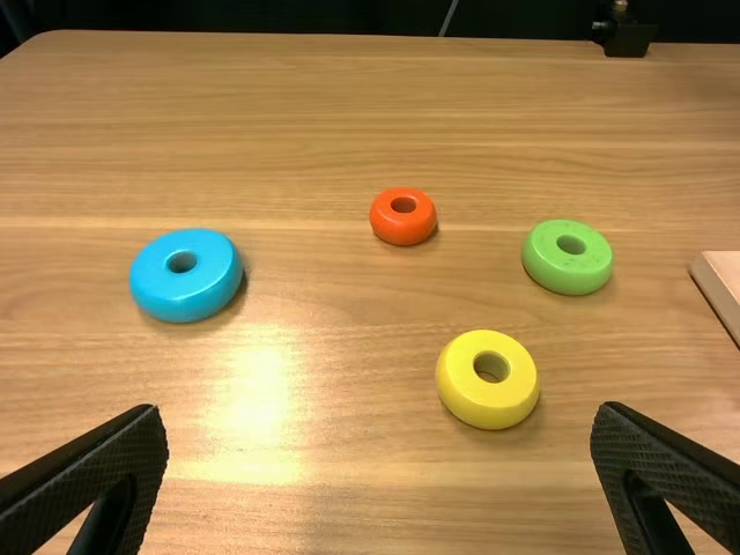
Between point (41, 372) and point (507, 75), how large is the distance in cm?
47.4

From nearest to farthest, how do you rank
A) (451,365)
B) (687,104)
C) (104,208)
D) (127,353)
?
(451,365) → (127,353) → (104,208) → (687,104)

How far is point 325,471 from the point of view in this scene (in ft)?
0.642

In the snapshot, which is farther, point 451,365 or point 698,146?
point 698,146

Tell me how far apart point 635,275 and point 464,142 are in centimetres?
17.5

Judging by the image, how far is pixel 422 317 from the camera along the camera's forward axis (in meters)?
0.254

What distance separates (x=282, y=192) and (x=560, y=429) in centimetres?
23.6

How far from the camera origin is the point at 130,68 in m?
0.469

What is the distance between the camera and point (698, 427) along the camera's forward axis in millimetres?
212

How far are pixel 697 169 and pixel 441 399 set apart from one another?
0.308m

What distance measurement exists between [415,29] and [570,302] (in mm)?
445

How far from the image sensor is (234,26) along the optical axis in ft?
1.879

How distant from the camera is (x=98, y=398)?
0.216m

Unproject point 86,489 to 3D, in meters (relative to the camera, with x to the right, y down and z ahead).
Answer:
(-0.040, 0.030, 0.063)

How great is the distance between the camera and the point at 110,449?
0.069m

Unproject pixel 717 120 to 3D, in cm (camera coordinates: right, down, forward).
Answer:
(32.1, -14.4, 41.9)

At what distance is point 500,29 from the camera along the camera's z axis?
55.5cm

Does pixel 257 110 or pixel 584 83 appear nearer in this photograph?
pixel 257 110

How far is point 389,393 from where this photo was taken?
22.2 cm

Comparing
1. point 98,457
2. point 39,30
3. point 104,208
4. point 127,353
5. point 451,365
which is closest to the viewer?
point 98,457

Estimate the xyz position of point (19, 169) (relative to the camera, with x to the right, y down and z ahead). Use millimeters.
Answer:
(-272, -81, 344)

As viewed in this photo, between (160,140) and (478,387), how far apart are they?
1.073 ft

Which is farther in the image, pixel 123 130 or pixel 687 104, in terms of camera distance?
pixel 687 104
